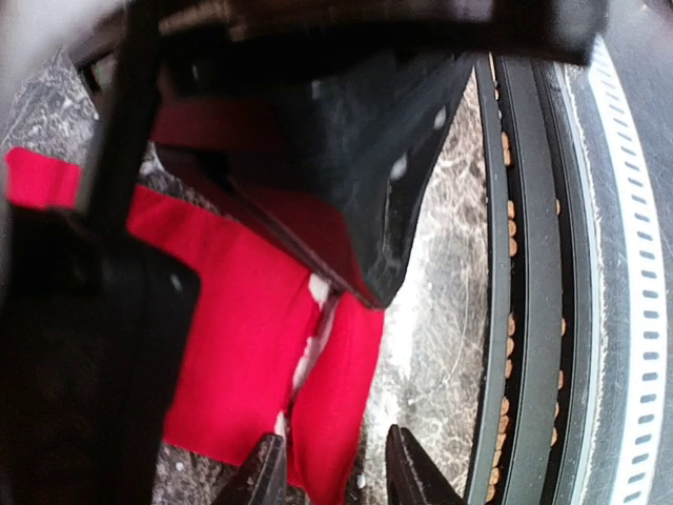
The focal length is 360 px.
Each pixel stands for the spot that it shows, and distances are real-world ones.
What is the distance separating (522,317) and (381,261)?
0.08 meters

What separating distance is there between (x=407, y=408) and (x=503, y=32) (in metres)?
0.12

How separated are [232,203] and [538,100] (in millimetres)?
181

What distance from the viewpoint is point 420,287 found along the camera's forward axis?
12.9cm

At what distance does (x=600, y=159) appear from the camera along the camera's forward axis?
0.501 ft

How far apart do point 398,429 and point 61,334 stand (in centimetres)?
8.0

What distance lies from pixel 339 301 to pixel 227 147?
0.07m

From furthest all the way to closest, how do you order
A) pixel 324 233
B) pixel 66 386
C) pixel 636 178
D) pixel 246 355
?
pixel 636 178 → pixel 246 355 → pixel 324 233 → pixel 66 386

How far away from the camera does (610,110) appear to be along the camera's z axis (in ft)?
0.55

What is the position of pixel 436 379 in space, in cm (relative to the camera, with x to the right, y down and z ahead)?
(3.9, 4.5, 12.1)

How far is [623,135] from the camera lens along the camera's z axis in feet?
0.53

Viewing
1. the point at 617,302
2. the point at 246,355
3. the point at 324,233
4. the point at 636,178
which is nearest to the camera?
the point at 324,233

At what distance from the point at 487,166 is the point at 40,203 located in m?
0.19

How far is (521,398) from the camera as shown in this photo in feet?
0.40

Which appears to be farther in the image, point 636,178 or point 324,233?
point 636,178

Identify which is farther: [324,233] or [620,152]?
[620,152]

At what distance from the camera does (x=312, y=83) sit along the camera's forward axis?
0.04 m

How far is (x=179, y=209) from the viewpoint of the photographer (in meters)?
0.12

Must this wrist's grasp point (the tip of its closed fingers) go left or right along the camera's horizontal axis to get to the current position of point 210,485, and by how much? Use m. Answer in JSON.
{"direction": "left", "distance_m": 0.043}

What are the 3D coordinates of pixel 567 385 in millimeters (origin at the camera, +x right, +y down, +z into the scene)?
(104, 57, 126)

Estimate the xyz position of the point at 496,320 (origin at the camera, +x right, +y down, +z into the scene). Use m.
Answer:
(0.066, 0.026, 0.129)

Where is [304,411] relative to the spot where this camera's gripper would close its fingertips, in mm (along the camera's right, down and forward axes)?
(-9, -5, 9)

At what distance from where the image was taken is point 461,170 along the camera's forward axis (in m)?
0.14

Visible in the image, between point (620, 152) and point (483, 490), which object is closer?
point (483, 490)

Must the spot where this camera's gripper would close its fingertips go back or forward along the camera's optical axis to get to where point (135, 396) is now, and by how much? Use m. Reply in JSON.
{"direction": "back", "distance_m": 0.059}

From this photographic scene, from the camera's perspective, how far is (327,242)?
0.210ft

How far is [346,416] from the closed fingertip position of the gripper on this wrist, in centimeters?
0.9
